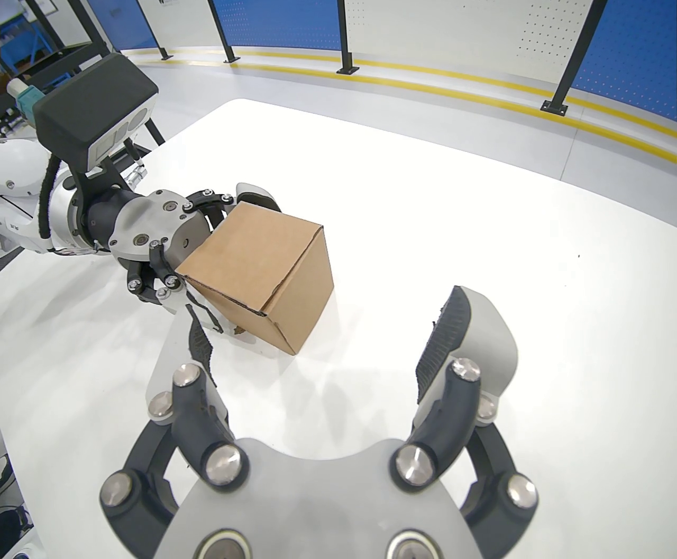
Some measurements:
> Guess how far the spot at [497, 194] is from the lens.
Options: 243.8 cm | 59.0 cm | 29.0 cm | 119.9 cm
29.0 cm
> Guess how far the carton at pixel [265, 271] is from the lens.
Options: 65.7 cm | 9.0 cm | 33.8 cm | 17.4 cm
17.4 cm
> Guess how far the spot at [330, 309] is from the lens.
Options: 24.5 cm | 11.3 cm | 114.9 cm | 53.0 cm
24.5 cm
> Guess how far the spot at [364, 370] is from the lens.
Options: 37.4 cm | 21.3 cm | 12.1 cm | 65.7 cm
21.3 cm
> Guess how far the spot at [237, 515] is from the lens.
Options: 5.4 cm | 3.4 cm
5.4 cm
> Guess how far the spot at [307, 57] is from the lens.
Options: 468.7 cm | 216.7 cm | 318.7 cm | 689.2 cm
216.7 cm
